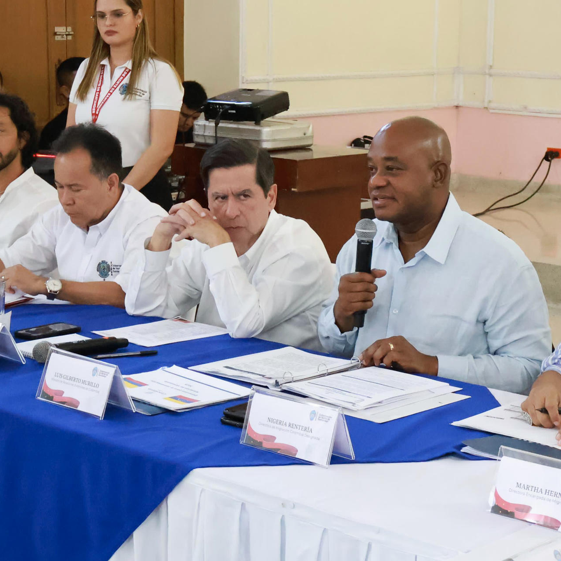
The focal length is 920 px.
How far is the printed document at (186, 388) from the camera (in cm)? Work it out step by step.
Opposite edges: (123, 377), (250, 391)
True size across the line of sight ≈ 25.2 cm
Apparent size = sqrt((250 - 123)^2 + (391 - 377)^2) = 128 px
Depth = focal length * true size / apparent size = 920 * 25.2 / 128 = 181.1 cm
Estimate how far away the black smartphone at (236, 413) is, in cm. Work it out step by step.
Opposite edges: (222, 413), (245, 413)
True size across the line of sight ≈ 4.1 cm
Apparent size = 245 - 222 = 23 px
Depth = focal length * true size / apparent size = 920 * 4.1 / 23 = 164.0 cm
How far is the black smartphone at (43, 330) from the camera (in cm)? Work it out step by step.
Opposite edges: (14, 336), (78, 326)
True size across the line of sight ≈ 15.6 cm
Apparent size = sqrt((78 - 14)^2 + (336 - 326)^2) = 65 px
Depth = focal length * true size / apparent size = 920 * 15.6 / 65 = 220.8 cm
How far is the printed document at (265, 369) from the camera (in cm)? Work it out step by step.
Opposite edges: (191, 368), (359, 363)
True size across the line of sight ≈ 35.8 cm
Apparent size = sqrt((359 - 191)^2 + (368 - 363)^2) = 168 px
Depth = focal length * true size / apparent size = 920 * 35.8 / 168 = 196.0 cm
